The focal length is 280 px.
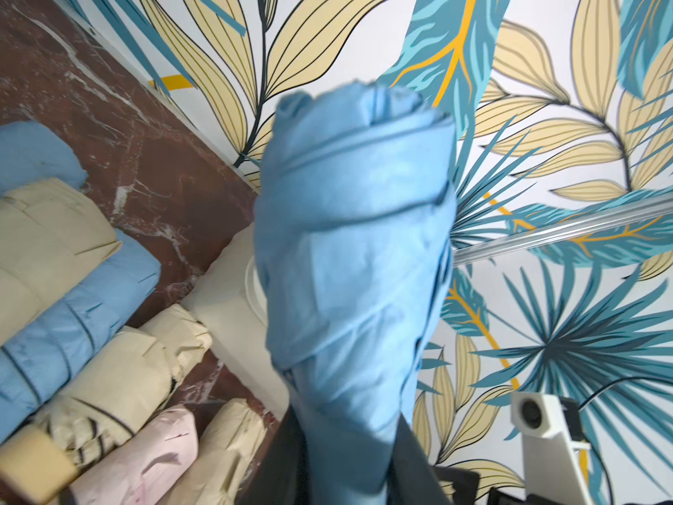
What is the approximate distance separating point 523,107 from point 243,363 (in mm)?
576

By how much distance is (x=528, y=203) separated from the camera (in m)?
0.672

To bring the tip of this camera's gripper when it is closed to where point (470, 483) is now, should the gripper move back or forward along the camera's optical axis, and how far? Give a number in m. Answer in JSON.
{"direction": "forward", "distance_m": 0.150}

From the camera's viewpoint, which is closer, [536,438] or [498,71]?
[536,438]

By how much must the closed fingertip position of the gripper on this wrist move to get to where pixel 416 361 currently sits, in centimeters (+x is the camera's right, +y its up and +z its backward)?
(1.8, 2.4, 2.4)

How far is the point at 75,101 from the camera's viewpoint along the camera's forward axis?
0.988 ft

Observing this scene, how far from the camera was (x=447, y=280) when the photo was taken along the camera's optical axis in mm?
74

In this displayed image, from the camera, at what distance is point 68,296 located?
0.746ft

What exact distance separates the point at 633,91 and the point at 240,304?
0.678 metres

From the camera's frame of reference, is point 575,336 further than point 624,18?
Yes

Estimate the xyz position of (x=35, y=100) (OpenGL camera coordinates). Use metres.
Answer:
(-0.283, 0.134, -0.270)

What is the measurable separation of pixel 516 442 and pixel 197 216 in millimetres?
750

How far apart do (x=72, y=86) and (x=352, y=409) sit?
418 mm

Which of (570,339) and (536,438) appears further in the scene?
(570,339)

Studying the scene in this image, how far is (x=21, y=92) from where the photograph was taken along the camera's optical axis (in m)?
0.263

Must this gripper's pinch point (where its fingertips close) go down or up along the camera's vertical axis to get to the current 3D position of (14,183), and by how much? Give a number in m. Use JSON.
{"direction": "up", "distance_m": 0.098}

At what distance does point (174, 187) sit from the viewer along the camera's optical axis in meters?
0.386

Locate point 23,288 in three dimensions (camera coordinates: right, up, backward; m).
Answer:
(-0.203, -0.022, -0.188)

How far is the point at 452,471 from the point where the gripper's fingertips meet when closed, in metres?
0.221

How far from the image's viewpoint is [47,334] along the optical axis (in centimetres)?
21.2

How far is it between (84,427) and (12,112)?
260 mm

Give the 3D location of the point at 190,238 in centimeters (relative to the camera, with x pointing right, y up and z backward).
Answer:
(-19.8, 1.8, -38.8)

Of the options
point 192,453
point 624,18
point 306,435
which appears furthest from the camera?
point 624,18

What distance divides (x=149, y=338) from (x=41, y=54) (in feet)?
0.936

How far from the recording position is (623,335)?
592 mm

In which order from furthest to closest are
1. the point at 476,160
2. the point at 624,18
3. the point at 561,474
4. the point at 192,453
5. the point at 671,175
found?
1. the point at 671,175
2. the point at 476,160
3. the point at 624,18
4. the point at 192,453
5. the point at 561,474

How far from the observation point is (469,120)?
488 millimetres
